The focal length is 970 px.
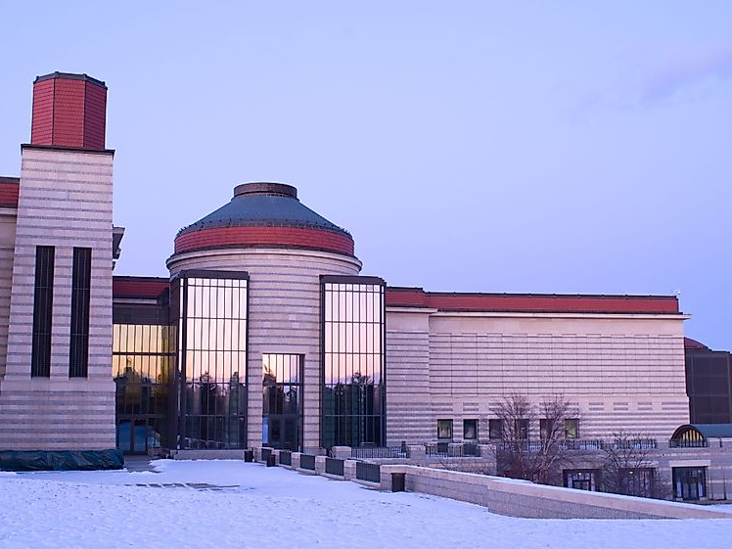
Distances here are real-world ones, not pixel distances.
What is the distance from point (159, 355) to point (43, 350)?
1346 cm

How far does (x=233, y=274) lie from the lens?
207 feet

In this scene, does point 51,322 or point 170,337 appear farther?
point 170,337

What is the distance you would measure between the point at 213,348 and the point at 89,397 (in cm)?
1256

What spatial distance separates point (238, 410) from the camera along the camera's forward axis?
2429 inches

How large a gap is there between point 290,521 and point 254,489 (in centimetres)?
1246

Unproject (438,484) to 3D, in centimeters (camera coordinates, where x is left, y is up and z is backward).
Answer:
(-261, -753, -3460)

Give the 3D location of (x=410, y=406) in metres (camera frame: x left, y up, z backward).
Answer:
(-3.50, -10.38, -75.98)

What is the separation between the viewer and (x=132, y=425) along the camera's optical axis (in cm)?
6239

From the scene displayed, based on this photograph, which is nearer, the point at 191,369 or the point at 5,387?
the point at 5,387

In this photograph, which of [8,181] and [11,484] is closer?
[11,484]

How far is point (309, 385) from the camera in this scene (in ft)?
210

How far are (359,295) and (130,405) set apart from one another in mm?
16709

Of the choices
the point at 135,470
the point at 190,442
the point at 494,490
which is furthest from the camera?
the point at 190,442

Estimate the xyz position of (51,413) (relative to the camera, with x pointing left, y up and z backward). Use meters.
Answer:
(16.25, -7.18, -49.72)

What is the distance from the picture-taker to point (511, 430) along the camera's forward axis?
6881cm

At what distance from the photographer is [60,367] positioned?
50.4 meters

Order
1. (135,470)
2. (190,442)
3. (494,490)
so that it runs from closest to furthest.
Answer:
(494,490), (135,470), (190,442)

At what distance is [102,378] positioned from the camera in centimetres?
5093

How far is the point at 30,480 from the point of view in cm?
3365

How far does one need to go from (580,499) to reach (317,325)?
4023cm

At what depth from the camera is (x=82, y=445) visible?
49.7 m

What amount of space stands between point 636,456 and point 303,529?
46078 millimetres
